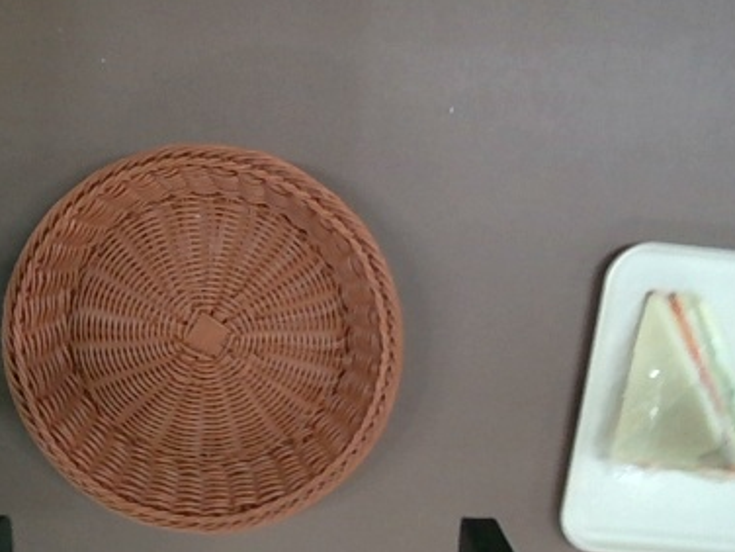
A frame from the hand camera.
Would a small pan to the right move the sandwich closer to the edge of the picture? no
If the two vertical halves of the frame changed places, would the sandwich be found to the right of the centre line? no
